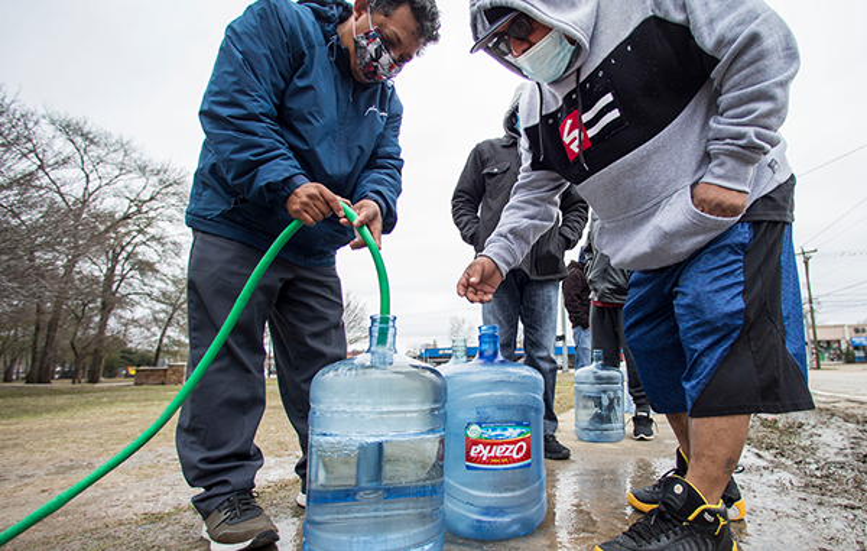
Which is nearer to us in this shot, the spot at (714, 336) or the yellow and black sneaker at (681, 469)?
The spot at (714, 336)
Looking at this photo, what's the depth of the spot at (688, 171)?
About 1.15 m
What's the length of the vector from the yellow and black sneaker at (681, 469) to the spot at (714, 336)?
About 0.46 m
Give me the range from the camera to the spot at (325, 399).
About 1.36 m
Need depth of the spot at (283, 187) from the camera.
About 1.20 m
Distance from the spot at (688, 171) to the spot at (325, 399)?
About 0.98 m
